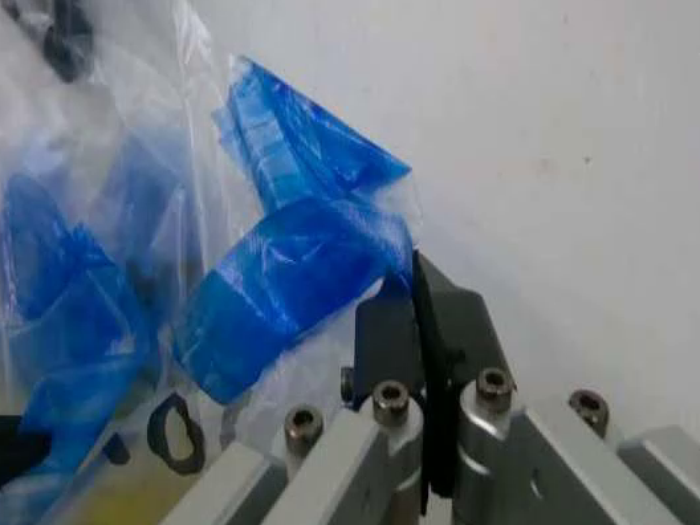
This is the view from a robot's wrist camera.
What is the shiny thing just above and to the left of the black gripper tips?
It is a crumpled, folded strip of blue plastic film.
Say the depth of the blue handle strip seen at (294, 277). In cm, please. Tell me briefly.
Maybe 12.1 cm.
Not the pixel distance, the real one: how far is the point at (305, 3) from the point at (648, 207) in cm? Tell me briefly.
About 17.4 cm.
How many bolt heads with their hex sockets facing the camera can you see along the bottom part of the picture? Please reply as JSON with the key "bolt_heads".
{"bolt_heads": 4}
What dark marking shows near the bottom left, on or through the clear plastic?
There is a thick black ring shape, like a letter O.
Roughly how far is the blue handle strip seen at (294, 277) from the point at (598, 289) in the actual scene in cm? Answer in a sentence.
The distance is about 15.9 cm.
